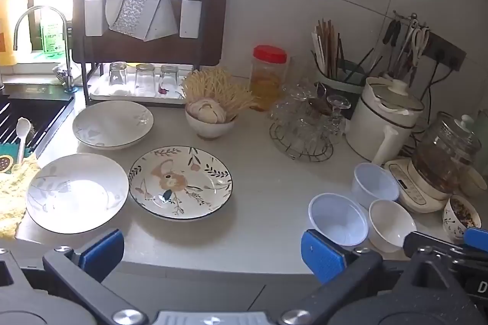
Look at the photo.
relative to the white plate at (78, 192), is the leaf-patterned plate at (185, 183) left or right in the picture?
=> Right.
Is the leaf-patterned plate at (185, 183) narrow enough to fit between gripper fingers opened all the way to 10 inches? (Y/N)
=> Y.
